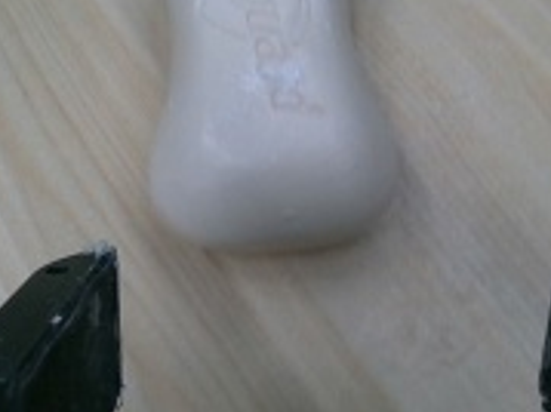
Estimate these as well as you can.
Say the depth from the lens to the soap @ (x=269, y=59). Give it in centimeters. About 13.6 cm
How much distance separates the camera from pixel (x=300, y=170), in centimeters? About 13.1 cm
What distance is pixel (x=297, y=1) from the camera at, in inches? About 5.6 in
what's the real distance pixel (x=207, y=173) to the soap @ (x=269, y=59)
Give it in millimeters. About 26 mm
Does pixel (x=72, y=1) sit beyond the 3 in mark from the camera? Yes
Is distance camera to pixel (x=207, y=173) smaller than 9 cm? No
